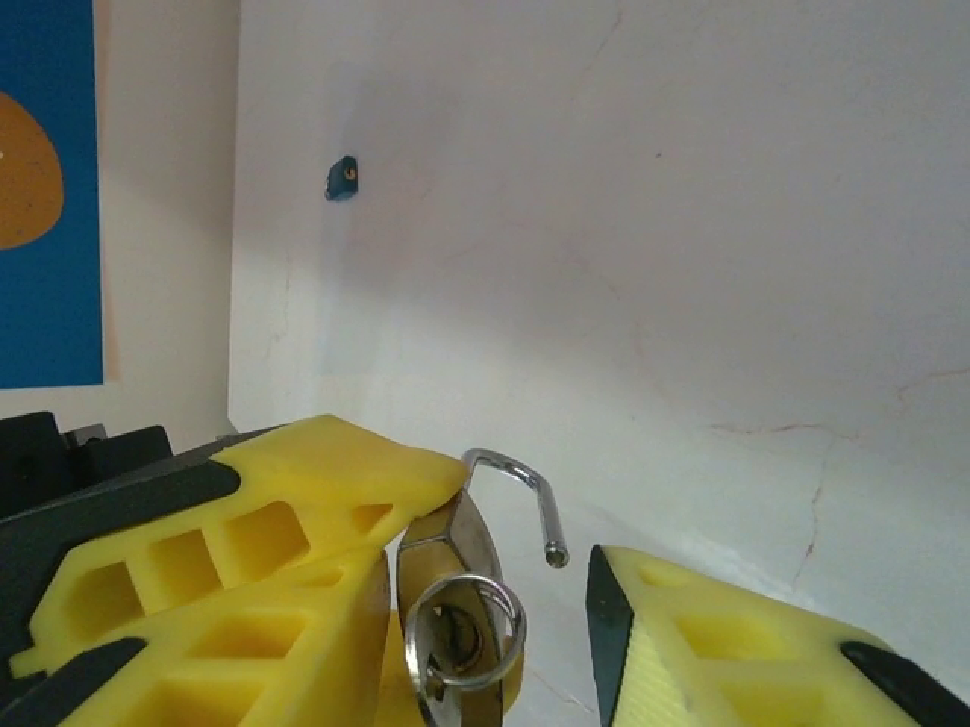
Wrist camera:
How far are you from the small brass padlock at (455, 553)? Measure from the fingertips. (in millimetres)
The small brass padlock at (455, 553) is 11mm away.

